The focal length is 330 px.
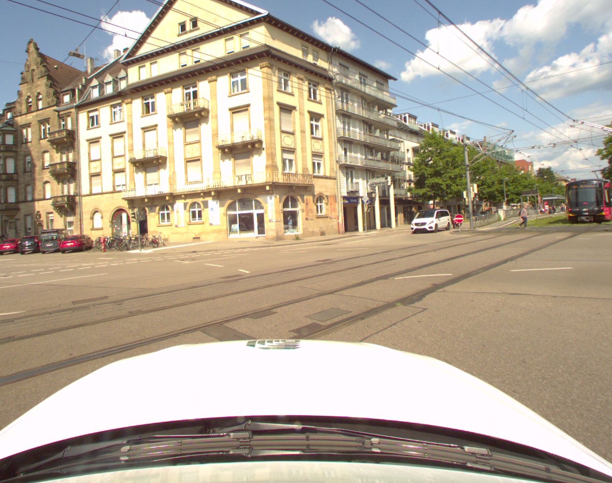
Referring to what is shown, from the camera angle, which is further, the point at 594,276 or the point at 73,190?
the point at 73,190

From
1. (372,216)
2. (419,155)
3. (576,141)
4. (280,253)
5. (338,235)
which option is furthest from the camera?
(419,155)

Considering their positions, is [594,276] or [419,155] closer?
[594,276]

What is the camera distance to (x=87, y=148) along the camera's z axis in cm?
3259

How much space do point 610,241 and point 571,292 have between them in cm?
1103

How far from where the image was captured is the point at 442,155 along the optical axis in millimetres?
47106

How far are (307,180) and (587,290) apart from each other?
23847 millimetres

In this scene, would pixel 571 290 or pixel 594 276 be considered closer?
pixel 571 290

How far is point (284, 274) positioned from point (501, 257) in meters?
6.88

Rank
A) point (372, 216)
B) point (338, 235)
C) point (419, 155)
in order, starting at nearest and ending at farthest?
point (338, 235) → point (372, 216) → point (419, 155)

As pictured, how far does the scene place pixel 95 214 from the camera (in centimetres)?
3312

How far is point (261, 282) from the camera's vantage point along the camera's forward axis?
8162mm

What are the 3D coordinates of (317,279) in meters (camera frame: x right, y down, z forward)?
(0.24, 0.91, 8.42)

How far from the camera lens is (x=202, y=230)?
2900cm

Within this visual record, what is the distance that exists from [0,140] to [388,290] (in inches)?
1967

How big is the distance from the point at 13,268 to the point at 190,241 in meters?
14.2

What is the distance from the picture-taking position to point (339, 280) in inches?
319

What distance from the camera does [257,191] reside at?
27.1 metres

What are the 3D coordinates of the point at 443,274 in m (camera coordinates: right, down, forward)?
(3.19, 0.74, 8.33)

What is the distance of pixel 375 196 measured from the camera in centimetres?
3972

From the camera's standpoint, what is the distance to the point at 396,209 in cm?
5180

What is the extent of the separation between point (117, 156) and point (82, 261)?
17.7 m

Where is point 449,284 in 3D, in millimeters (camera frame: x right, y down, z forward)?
(2890, 845, 7240)
